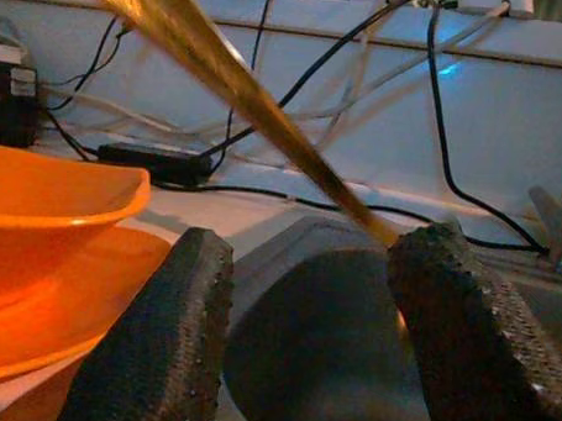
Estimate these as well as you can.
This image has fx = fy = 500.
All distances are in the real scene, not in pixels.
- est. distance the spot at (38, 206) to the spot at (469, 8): 43.3 centimetres.
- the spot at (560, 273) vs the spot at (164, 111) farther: The spot at (164, 111).
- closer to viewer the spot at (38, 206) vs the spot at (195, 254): The spot at (195, 254).
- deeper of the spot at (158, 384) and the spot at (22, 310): The spot at (22, 310).
